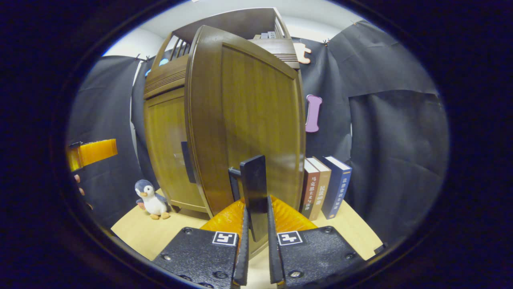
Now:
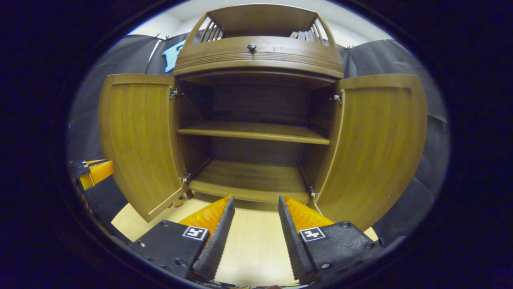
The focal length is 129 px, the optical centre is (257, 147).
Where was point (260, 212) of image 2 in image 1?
hidden
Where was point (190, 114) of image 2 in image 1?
hidden
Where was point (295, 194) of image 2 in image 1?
hidden
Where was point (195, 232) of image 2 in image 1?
on the gripper
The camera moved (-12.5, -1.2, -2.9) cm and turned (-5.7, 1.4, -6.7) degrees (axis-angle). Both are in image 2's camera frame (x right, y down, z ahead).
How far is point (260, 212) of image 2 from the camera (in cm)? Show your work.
Match in image 1: hidden, so can't triangulate
Depth ≈ 51.8 cm
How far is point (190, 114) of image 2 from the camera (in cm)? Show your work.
Match in image 1: hidden, so can't triangulate
Depth ≈ 49.1 cm
